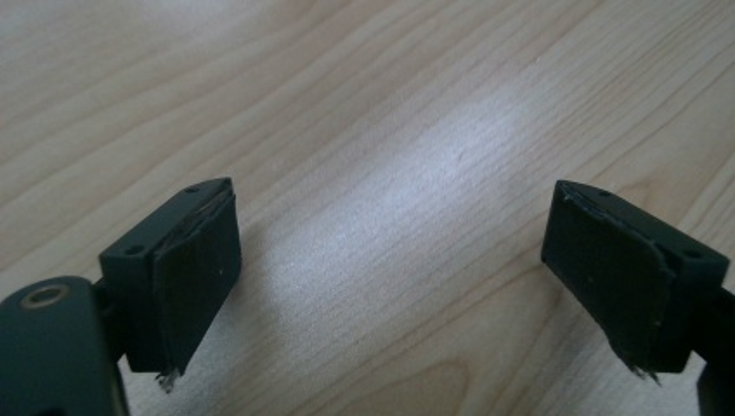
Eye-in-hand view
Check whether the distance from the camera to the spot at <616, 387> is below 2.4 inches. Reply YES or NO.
NO.
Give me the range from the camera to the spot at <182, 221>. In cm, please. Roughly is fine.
7 centimeters.
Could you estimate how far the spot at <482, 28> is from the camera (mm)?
140 millimeters.
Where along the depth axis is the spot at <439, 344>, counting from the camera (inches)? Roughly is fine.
4 inches.
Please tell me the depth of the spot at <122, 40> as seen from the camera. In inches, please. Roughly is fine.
5 inches.
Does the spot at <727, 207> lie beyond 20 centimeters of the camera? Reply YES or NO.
NO.
